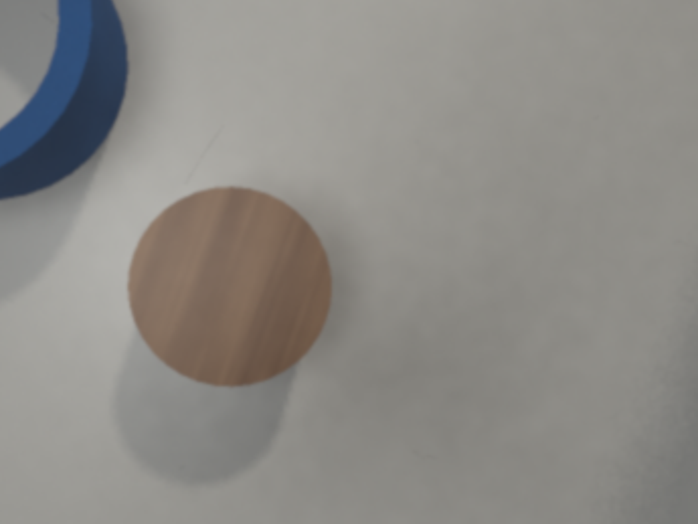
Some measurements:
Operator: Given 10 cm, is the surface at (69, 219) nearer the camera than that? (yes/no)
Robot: No.
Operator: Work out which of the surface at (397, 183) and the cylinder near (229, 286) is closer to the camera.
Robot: The cylinder near (229, 286).
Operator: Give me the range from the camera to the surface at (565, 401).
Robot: 25.6 cm.
